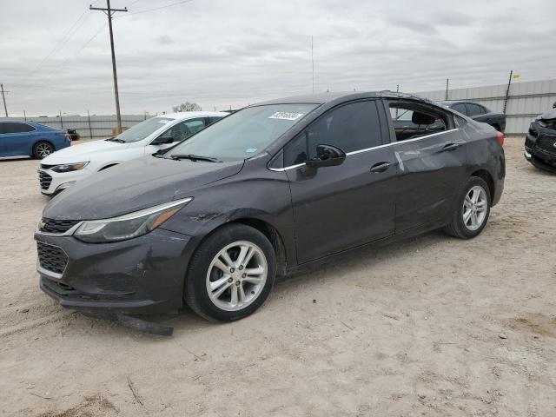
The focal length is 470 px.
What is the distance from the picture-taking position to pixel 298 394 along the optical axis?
258 cm

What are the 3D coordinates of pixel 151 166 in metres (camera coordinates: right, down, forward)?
(-1.07, -0.36, 3.96)

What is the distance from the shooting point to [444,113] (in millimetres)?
5031

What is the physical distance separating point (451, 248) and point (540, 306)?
4.82ft

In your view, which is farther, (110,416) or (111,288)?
(111,288)

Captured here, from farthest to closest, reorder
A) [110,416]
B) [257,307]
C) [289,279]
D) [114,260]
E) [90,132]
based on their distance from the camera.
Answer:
[90,132] > [289,279] > [257,307] > [114,260] > [110,416]

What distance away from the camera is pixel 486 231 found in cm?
556

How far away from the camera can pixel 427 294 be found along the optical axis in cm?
386

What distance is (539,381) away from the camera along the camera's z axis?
2.62 meters

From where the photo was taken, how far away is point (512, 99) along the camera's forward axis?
72.0 feet

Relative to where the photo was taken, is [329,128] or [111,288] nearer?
[111,288]

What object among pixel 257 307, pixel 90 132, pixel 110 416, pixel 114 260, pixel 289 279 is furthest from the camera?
pixel 90 132

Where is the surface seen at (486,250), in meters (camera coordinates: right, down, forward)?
(2.16, 0.44, 4.88)

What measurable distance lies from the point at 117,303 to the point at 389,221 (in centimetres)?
245

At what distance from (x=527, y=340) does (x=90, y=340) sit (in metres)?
2.93

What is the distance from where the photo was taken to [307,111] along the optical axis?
13.1 feet

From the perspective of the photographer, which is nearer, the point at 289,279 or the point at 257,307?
the point at 257,307

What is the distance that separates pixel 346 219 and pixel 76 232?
6.84ft

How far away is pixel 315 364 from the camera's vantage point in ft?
9.41

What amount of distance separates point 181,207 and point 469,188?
332 centimetres

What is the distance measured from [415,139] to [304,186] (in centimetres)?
153

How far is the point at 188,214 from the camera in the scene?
3.16 meters

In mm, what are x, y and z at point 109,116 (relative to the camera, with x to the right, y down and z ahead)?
(-15451, -8424, 43219)
